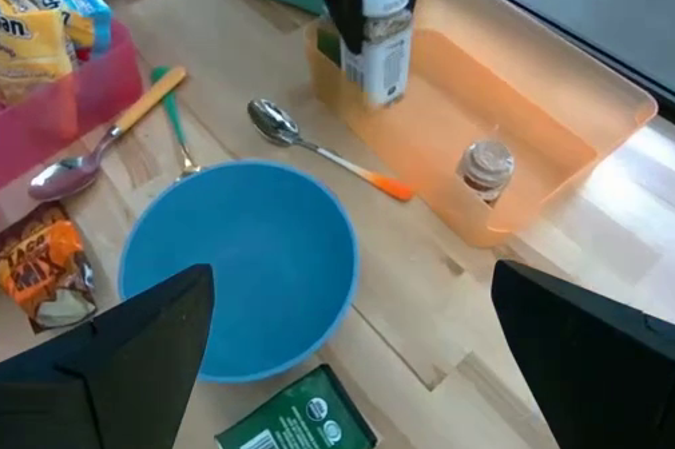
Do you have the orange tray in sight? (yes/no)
yes

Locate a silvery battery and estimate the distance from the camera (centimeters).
not in this picture

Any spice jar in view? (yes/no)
yes

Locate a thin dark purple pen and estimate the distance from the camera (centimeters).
no thin dark purple pen visible

